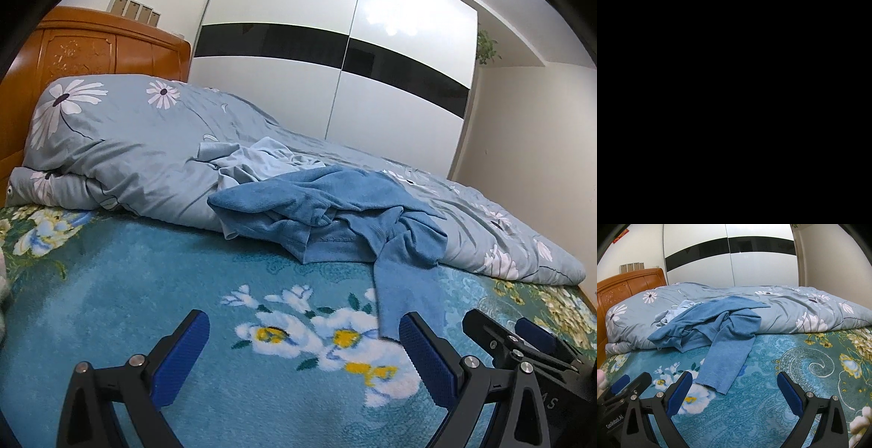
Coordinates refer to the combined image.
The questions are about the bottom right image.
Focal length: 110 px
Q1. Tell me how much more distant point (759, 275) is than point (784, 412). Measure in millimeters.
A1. 1154 mm.

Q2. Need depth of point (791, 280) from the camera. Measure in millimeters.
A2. 1244 mm.

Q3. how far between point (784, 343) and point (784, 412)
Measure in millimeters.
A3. 168 mm.

